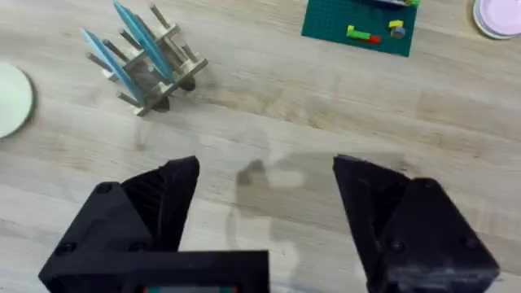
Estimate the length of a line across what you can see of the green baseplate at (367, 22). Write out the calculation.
True span ≈ 16.0 cm
Opposite edges: (306, 11), (412, 31)
Span in the image = √((412 - 306)² + (31 - 11)²) = 108 px
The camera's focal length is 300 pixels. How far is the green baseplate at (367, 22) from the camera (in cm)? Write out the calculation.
Depth = focal length × true span / span in the image = 300 × 16.0 / 108 = 44.4 cm
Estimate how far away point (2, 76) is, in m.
0.443
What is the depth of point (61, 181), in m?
0.428
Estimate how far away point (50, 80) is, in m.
0.443
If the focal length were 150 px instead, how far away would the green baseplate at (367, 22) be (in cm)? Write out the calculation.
Depth = focal length × true span / span in the image = 150 × 16.0 / 108 = 22.2 cm
